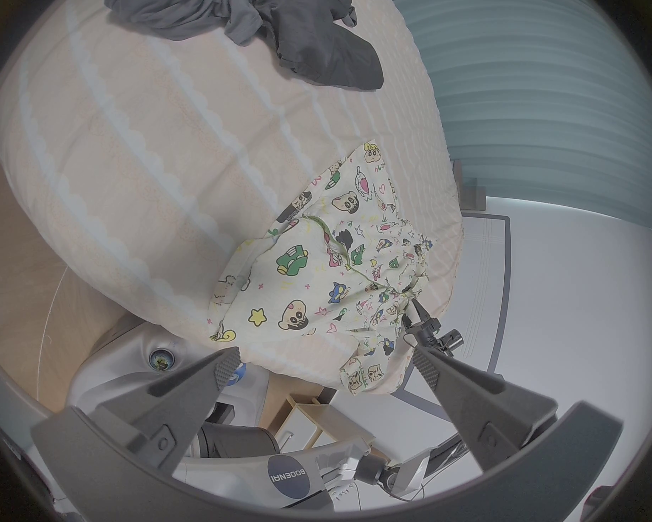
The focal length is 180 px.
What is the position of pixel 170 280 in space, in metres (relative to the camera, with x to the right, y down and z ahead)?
(-0.152, 0.019, 0.146)

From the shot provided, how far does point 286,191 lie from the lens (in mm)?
224

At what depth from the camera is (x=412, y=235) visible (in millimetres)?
517

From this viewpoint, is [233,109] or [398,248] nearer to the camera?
[233,109]

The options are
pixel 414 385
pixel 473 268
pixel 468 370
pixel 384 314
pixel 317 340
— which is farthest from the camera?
pixel 473 268

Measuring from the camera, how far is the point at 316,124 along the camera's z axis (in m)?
0.238

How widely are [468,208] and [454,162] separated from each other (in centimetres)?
43.8

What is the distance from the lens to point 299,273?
0.249 m

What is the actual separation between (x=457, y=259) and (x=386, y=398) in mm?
855

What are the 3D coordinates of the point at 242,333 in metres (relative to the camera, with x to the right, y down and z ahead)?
(-0.095, 0.082, 0.189)

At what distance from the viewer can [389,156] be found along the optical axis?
0.400 metres

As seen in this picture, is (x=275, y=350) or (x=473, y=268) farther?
(x=473, y=268)

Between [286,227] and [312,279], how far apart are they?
8.6 cm

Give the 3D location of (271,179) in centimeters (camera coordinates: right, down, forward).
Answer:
(-6.6, -9.9, 20.7)

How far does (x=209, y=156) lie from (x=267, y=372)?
88.0 cm

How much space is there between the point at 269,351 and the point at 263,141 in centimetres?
28.1

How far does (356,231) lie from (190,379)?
31.1 centimetres

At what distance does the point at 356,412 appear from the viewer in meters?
0.868

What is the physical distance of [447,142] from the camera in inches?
46.80

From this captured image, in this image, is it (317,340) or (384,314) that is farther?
(384,314)

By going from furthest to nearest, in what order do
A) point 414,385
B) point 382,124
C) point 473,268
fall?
point 473,268
point 414,385
point 382,124

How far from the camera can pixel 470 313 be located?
893 millimetres

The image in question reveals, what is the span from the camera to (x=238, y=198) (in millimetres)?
183
